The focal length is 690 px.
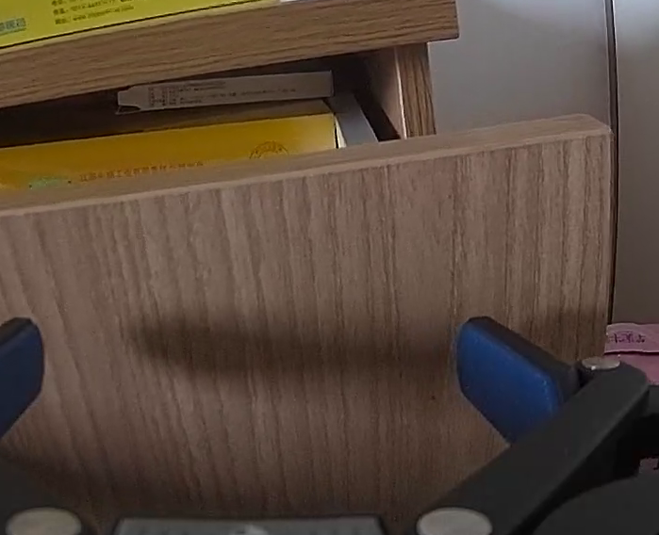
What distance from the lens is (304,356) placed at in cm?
16.6

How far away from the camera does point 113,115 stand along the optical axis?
381mm

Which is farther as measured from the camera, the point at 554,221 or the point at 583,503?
the point at 554,221

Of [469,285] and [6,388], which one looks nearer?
[6,388]

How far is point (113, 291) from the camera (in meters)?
0.156

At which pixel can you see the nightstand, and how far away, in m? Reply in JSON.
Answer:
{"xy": [89, 56], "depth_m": 0.270}

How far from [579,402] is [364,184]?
0.078 meters

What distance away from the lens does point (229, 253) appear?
154 millimetres

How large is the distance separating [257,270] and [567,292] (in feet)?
0.243

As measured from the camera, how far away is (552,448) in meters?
0.075

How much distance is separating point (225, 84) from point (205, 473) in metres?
0.267

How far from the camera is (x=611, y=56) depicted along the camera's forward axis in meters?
0.741

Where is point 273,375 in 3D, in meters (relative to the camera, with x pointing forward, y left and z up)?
(0.168, 0.013, -0.026)

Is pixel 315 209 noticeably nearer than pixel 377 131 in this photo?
Yes

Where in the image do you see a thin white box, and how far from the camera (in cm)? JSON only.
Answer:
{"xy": [230, 92], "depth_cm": 39.3}

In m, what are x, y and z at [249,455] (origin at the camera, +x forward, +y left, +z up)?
(0.178, 0.020, -0.049)

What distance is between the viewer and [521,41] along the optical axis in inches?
28.66

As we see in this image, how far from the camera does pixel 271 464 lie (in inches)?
7.07

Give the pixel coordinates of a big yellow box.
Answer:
(107, 159)

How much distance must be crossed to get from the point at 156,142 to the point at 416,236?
244 mm
